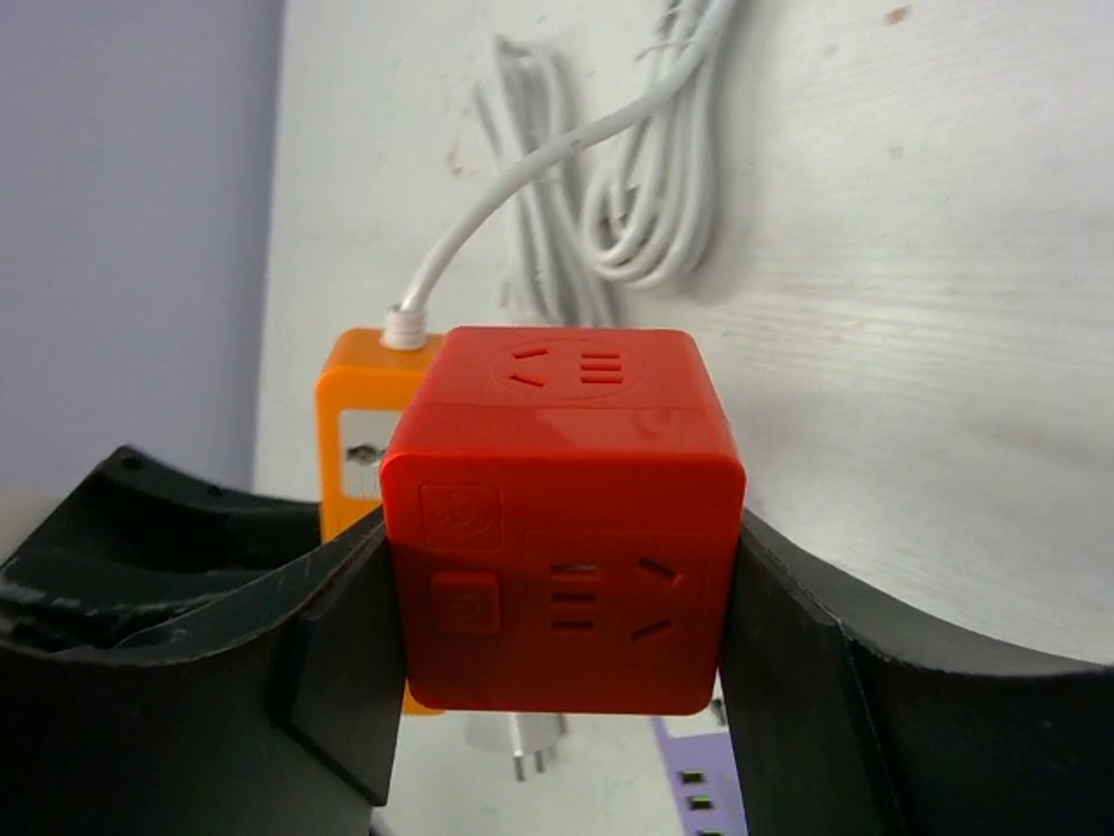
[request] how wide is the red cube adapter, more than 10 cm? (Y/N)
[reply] N
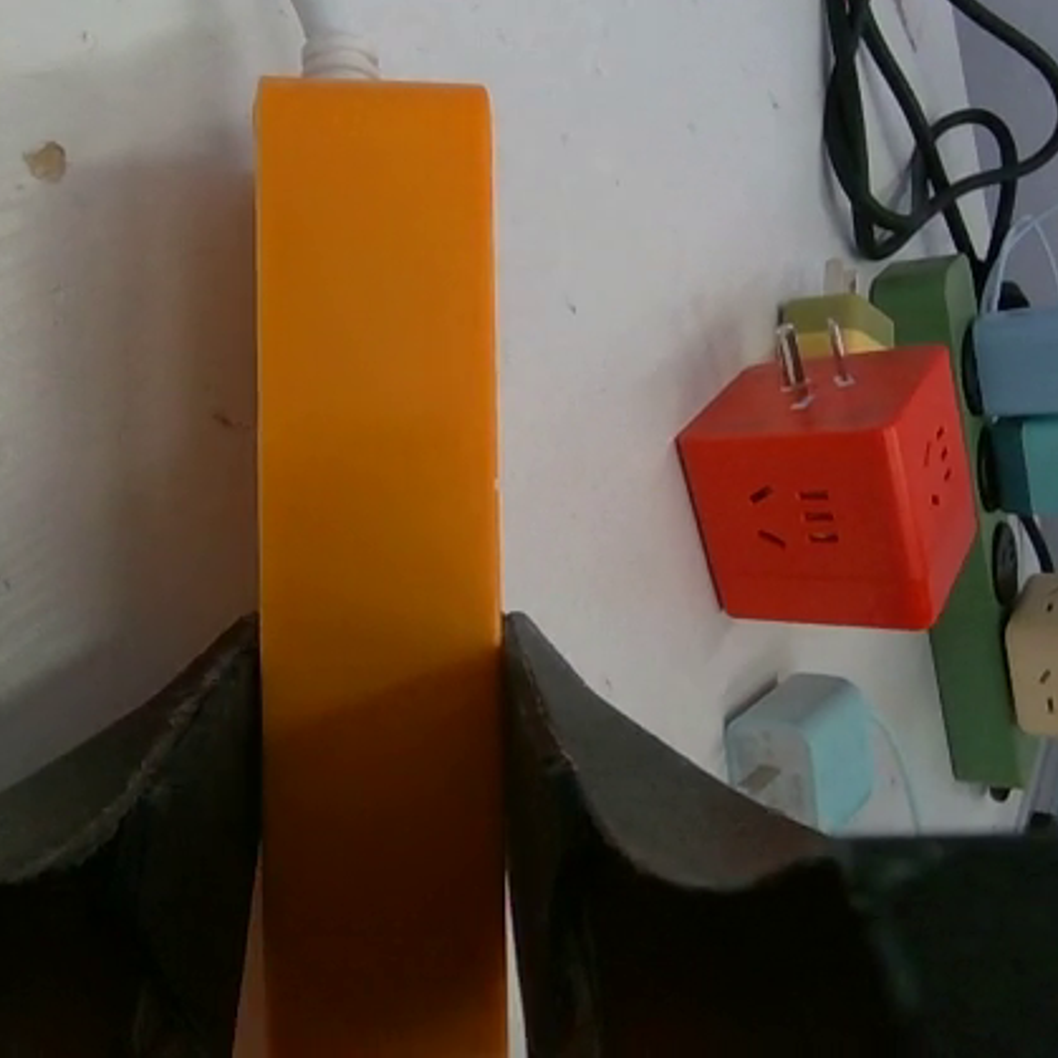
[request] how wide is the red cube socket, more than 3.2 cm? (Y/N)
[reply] Y
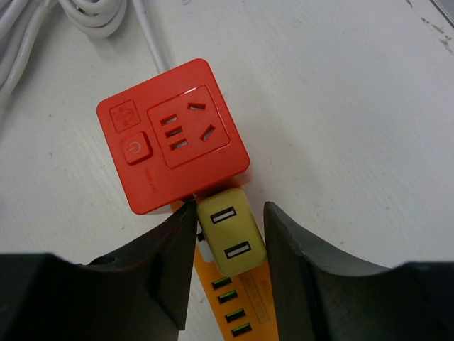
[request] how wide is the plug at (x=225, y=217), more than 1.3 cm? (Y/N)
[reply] Y
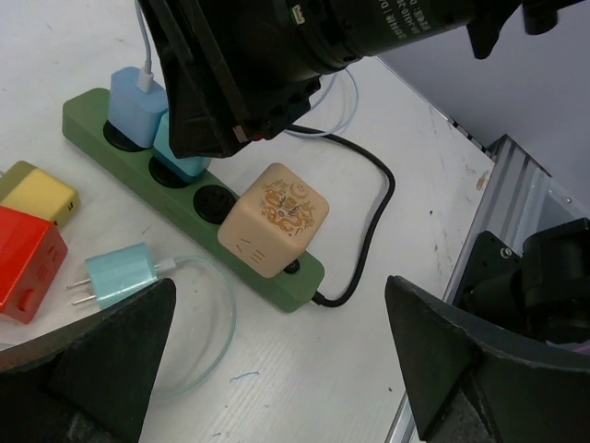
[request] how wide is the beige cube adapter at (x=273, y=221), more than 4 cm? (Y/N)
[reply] Y
